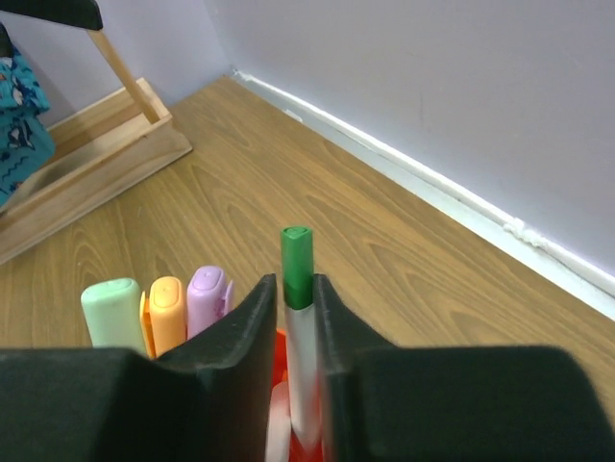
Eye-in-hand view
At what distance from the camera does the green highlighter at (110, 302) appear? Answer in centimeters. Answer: Roughly 16.5 centimeters.
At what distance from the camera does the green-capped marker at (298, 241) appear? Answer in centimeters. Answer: Roughly 13.3 centimeters.
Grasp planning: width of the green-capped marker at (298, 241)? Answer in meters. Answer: Just about 0.011 meters.
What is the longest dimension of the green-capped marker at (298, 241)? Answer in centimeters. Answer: I'd say 3.1 centimeters.
